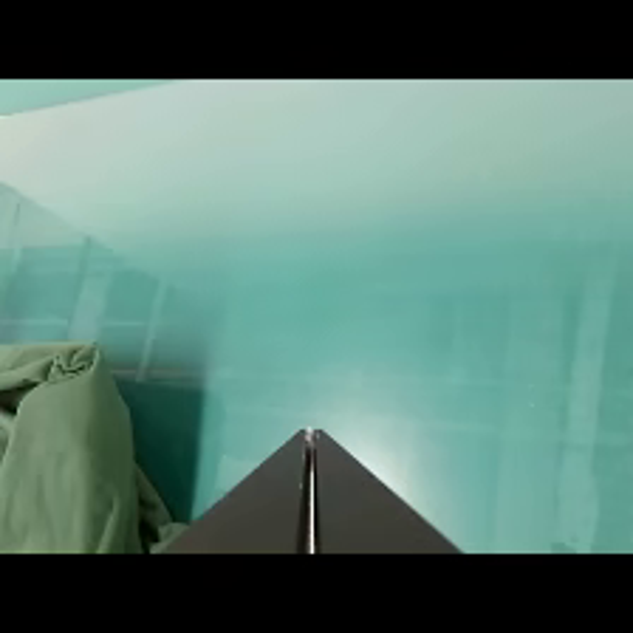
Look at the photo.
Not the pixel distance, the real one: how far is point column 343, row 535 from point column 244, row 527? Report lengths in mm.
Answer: 20 millimetres
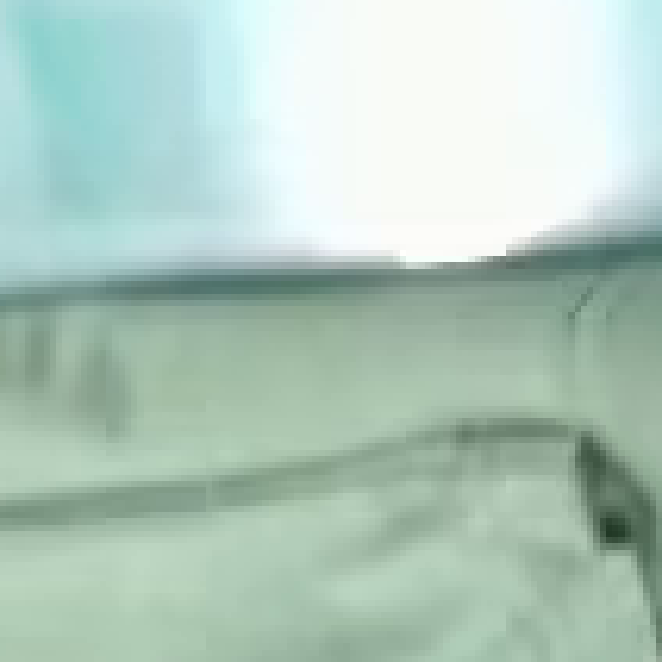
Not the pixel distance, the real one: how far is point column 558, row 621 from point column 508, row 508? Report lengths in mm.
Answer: 23 millimetres
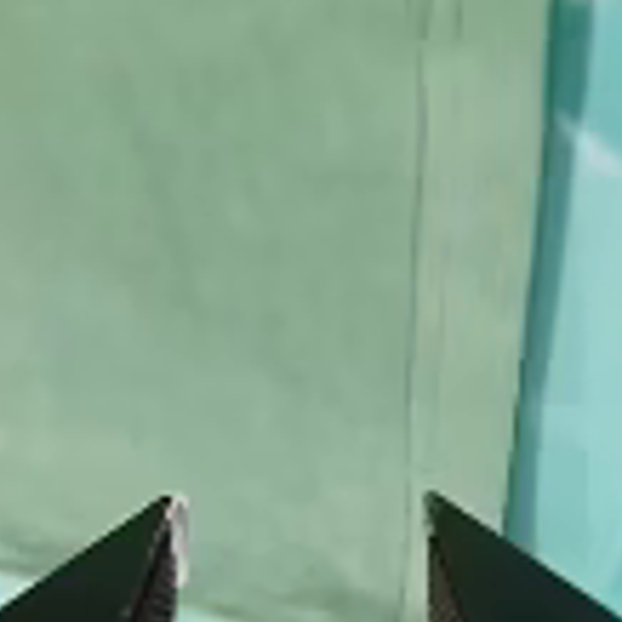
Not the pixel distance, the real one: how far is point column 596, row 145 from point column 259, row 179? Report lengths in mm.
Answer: 70 millimetres
